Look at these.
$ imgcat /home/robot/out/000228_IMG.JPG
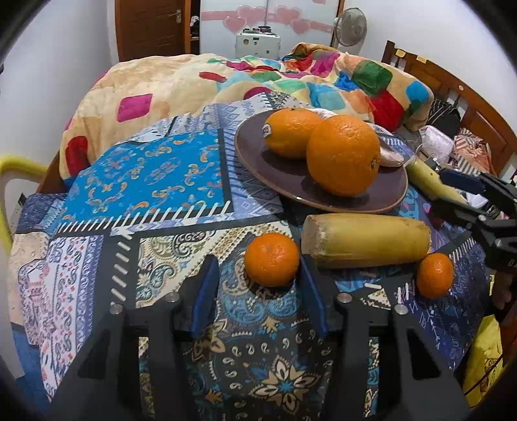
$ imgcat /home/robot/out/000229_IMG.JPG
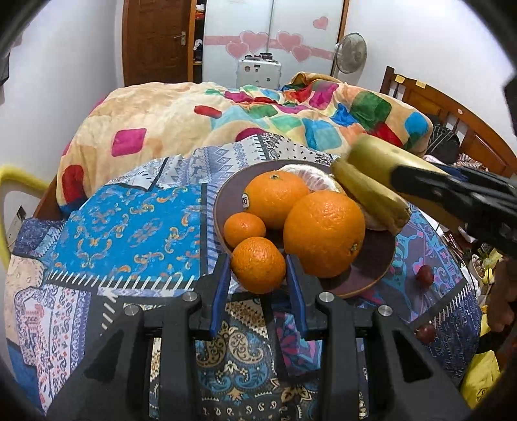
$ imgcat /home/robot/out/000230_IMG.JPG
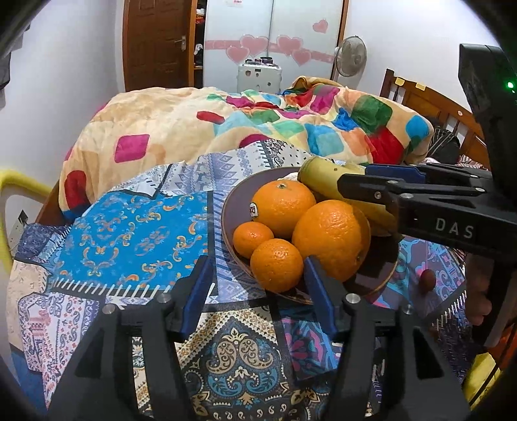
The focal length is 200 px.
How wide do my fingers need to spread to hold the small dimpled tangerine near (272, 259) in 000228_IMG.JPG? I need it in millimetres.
32 mm

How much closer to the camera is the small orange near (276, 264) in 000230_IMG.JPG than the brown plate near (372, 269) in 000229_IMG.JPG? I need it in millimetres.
30 mm

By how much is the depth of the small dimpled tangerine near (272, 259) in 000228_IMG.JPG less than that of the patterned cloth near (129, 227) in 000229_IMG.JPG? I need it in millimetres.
73 mm

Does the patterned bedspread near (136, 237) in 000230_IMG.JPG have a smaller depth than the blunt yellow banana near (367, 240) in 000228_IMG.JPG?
no

